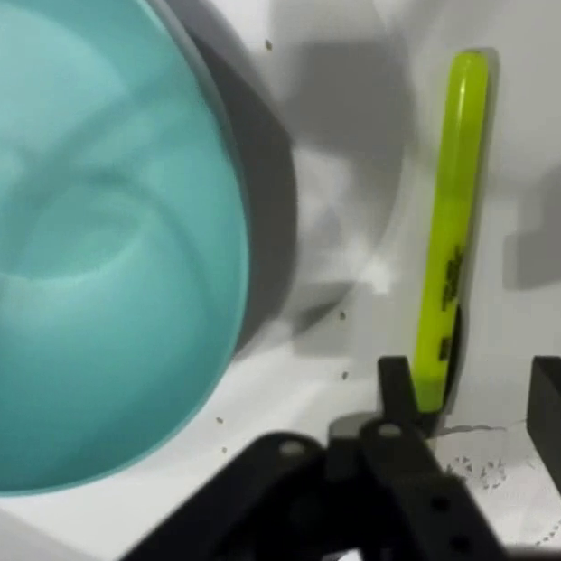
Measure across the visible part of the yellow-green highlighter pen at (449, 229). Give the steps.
Physical size ~ 13.0 cm
Opposite edges: (426, 414), (473, 50)
Size in pixels = sqrt((473 - 426)**2 + (414 - 50)**2) = 367 px
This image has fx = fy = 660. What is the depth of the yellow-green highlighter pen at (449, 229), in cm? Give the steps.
Distance = focal length * physical size / size in pixels = 660 * 13.0 / 367 = 23.4 cm
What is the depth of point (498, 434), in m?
0.274
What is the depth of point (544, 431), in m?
0.157
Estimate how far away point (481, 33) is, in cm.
19.9
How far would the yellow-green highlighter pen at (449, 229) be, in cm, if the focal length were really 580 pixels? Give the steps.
Distance = focal length * physical size / size in pixels = 580 * 13.0 / 367 = 20.5 cm
